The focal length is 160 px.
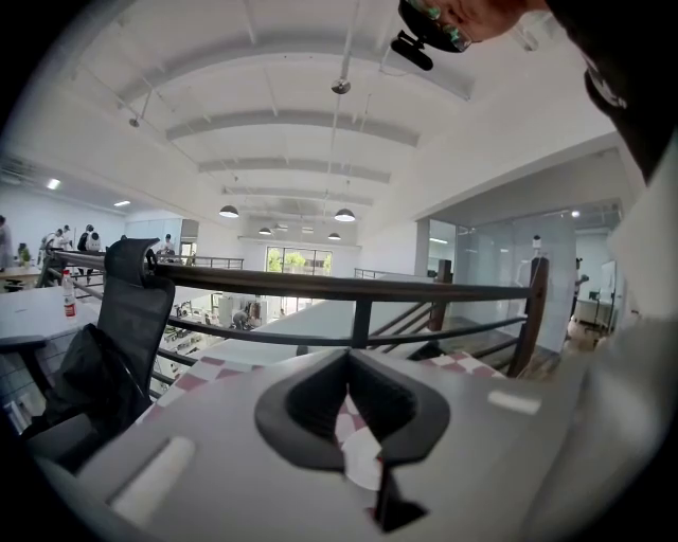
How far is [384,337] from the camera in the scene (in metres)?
0.602

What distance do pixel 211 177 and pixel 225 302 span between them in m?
4.327

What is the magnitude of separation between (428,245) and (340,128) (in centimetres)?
295.4

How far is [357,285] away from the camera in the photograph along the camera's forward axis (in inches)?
21.23

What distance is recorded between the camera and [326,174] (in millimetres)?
3740

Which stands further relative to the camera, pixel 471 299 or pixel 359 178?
pixel 359 178

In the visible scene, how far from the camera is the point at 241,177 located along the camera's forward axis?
3.800m

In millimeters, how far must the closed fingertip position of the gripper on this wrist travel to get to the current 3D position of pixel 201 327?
677

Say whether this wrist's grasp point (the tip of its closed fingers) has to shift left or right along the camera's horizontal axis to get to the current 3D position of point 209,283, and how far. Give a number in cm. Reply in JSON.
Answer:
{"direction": "left", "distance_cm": 46.9}

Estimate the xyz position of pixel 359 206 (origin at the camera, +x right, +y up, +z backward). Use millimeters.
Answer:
(561, 2213, -5261)

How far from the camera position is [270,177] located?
12.995 feet

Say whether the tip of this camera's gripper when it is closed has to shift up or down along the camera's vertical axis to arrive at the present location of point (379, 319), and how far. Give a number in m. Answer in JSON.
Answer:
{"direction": "down", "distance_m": 0.607}

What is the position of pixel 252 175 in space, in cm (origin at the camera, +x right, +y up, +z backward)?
(-255.2, 271.5, -377.2)

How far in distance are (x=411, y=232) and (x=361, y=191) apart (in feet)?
7.064

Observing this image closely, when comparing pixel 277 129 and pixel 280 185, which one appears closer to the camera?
pixel 277 129

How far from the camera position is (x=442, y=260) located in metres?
2.195

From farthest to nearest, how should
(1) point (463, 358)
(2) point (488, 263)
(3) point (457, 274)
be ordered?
(3) point (457, 274) > (2) point (488, 263) > (1) point (463, 358)

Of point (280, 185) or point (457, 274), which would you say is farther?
point (280, 185)

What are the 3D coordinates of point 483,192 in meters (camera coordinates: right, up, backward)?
(1.828, 1.035, -1.566)

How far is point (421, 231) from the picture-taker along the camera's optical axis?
325.5 centimetres

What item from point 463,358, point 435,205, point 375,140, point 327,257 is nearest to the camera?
point 463,358

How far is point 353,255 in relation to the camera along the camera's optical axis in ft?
18.096

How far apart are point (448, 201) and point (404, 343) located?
7.962 ft

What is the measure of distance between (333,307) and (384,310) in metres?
0.745

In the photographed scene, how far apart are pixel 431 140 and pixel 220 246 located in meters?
6.319

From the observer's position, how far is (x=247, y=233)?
5.210 metres

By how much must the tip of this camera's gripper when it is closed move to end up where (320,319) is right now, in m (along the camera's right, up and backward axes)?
(-0.275, -0.509, -1.713)
